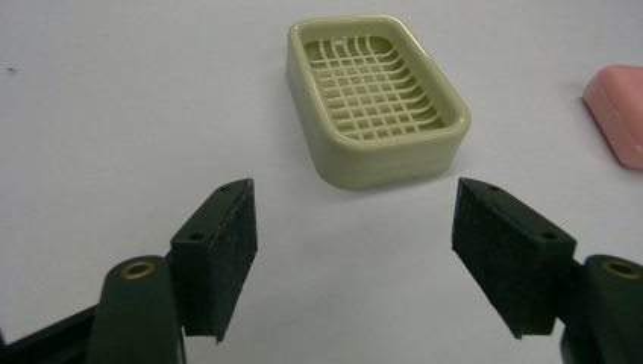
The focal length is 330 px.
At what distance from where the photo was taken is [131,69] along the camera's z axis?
0.232 m

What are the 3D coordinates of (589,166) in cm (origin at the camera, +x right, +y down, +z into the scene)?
(17.1, -1.0, 20.8)

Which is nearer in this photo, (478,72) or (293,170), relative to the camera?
(293,170)

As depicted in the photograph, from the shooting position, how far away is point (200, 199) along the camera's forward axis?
0.175 metres

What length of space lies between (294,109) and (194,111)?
6.5 cm

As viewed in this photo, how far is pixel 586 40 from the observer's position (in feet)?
0.976

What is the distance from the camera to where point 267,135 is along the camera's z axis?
20.4cm

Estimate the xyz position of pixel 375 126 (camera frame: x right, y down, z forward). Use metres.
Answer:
(0.033, -0.034, 0.201)

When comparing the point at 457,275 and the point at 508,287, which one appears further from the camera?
the point at 457,275

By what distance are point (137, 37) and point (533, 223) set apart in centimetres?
29.0

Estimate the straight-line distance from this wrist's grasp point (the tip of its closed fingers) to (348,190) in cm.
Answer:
7.1

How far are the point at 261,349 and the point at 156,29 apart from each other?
25.3 cm

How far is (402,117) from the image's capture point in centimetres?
20.2

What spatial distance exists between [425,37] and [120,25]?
0.252m

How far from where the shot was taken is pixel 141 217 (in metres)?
0.167

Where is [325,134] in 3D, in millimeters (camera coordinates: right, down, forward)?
(2, -24, 167)

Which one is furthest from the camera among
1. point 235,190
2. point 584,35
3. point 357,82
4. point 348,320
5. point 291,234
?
point 584,35

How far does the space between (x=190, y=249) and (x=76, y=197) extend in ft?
0.473

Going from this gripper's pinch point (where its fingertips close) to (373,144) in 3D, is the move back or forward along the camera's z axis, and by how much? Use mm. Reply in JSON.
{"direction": "forward", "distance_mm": 50}

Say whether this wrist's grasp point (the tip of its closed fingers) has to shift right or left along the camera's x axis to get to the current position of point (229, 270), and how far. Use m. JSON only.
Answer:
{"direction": "left", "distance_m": 0.032}

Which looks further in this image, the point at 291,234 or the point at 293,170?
the point at 293,170

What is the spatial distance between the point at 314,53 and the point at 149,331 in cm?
21.6

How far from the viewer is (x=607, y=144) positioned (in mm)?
220

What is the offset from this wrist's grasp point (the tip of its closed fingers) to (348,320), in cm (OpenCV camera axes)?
(0.2, 5.3, 3.1)

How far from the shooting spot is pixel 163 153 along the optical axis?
0.191 m

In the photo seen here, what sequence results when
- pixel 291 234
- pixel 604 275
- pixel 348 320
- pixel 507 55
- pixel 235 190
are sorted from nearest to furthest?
pixel 604 275, pixel 235 190, pixel 348 320, pixel 291 234, pixel 507 55

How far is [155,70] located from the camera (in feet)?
0.763
